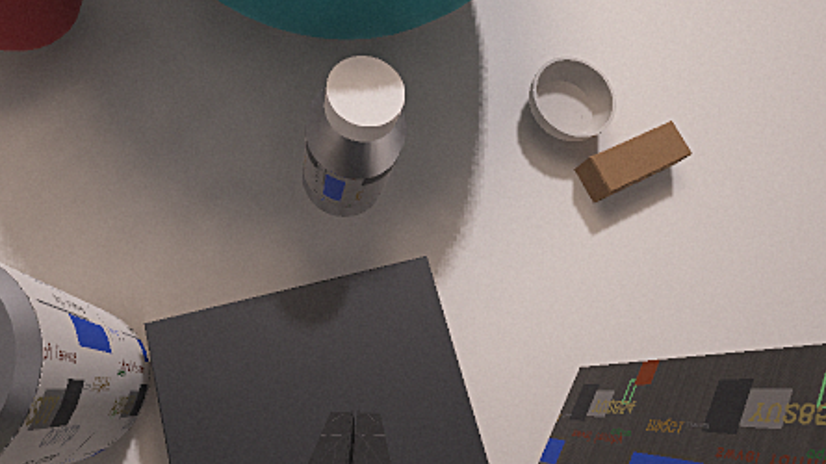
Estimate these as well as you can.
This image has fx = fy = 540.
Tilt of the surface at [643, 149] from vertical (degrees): 90 deg
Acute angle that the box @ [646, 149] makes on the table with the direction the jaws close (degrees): 28 deg
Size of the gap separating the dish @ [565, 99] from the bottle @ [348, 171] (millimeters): 92mm
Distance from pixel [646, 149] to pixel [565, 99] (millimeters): 55mm
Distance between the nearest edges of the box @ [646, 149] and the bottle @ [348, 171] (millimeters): 113mm
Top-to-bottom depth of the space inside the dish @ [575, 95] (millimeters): 14mm
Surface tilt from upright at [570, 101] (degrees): 90 deg
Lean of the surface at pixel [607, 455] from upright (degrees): 0 deg
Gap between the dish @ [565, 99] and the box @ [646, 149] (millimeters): 10mm
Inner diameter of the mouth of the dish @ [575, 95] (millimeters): 47mm
